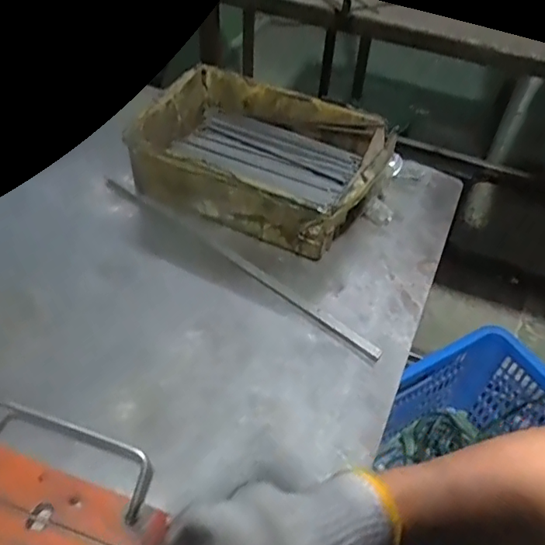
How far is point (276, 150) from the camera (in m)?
0.568
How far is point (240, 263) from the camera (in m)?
0.552
